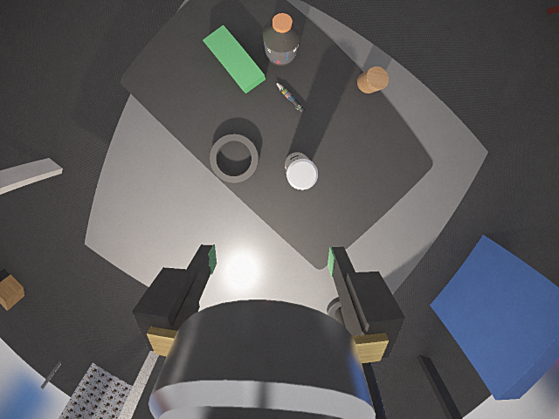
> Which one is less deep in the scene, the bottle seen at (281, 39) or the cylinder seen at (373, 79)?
bottle
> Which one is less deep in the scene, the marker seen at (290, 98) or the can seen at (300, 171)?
can
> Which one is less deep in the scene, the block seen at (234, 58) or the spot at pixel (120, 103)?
block seen at (234, 58)
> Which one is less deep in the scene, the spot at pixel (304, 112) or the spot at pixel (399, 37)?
spot at pixel (304, 112)
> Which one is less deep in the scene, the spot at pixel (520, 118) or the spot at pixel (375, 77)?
spot at pixel (375, 77)
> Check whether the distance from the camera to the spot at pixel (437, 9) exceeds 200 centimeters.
no
